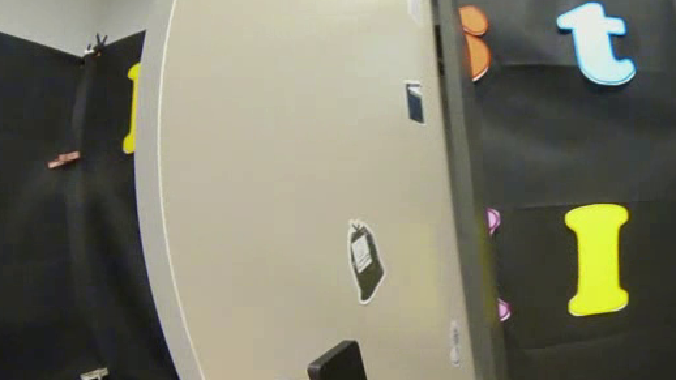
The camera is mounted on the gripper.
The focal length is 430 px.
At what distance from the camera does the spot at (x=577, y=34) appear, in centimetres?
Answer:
Close to 87.5 cm.
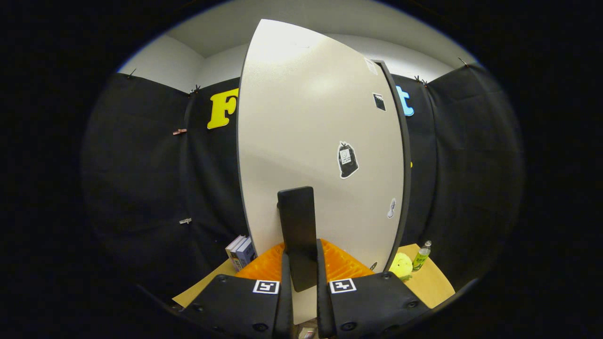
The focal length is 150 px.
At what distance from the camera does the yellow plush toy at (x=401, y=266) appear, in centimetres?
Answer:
Close to 38.2 cm.
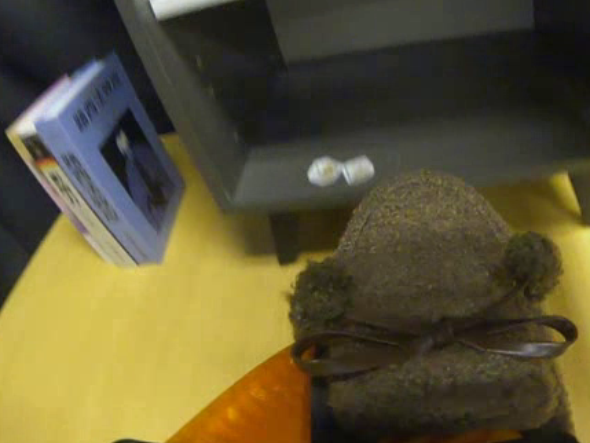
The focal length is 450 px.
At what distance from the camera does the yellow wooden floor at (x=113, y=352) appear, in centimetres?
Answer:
Close to 45.0 cm.
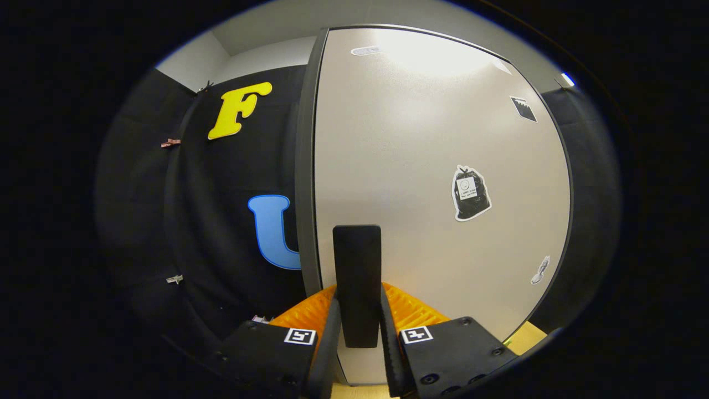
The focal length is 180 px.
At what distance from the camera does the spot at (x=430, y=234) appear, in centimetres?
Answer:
Close to 13.9 cm.
